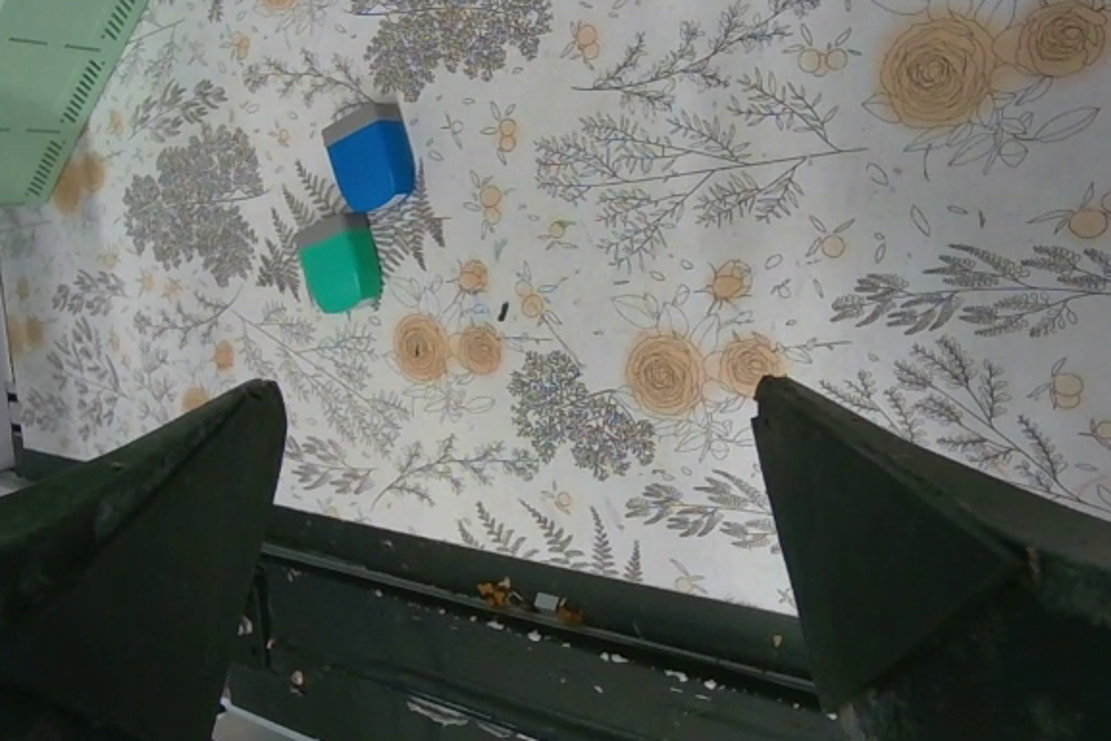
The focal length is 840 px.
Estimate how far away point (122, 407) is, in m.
0.645
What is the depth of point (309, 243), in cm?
47.9
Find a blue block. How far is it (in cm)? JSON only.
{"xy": [368, 151], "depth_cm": 44.5}
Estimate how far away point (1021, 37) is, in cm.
30.2
